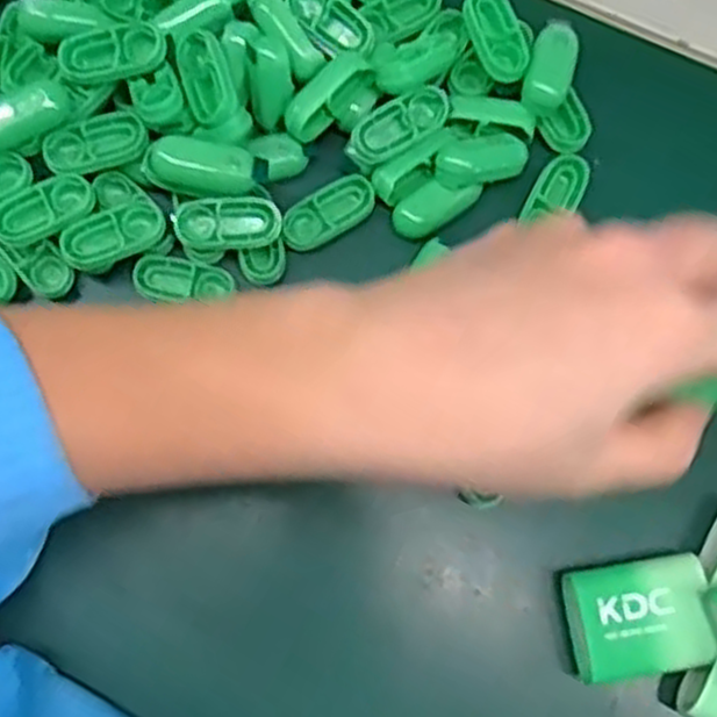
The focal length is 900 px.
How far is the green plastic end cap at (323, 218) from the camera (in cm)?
30.7
